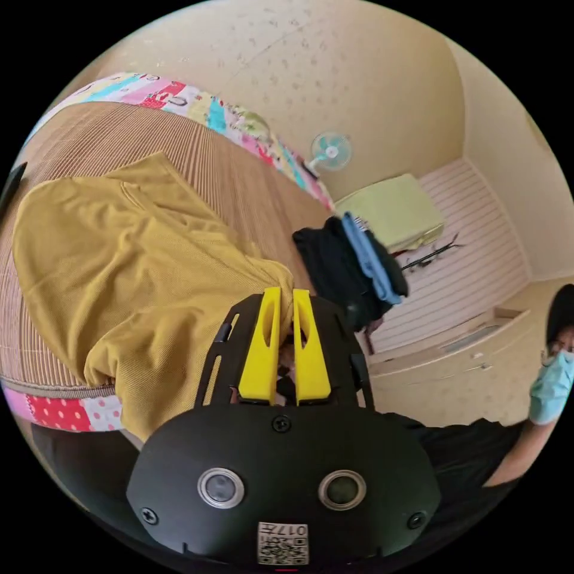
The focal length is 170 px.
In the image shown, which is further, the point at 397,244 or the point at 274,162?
the point at 397,244

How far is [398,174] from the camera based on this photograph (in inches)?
63.85

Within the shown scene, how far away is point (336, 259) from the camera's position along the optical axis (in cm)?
49.6

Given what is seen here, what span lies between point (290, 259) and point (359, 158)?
173.1 cm

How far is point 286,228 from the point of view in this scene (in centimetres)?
52.3

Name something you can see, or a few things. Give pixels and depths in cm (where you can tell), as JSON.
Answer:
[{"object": "yellow long sleeve", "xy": [119, 263]}, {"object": "green box", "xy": [394, 209], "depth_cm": 164.2}, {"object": "fan", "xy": [330, 150], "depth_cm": 98.5}, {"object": "striped woven mat", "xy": [239, 173], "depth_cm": 43.3}, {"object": "masked person", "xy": [553, 371]}]

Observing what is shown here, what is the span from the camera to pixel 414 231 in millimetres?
1571

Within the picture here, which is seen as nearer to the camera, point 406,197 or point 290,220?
point 290,220

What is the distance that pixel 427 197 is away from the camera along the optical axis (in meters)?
1.502

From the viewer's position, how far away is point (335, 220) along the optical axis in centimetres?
49.9

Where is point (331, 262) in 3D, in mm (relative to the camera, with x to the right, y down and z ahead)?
(123, -92, 491)

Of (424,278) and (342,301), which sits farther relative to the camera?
(424,278)

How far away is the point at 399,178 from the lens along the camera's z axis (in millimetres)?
1609

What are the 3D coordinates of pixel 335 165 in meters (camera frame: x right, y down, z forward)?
(0.358, -1.012, 1.079)

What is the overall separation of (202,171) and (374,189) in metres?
2.136

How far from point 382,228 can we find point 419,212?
56.6cm

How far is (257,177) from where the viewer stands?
50.8 cm

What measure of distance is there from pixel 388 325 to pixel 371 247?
2.251m
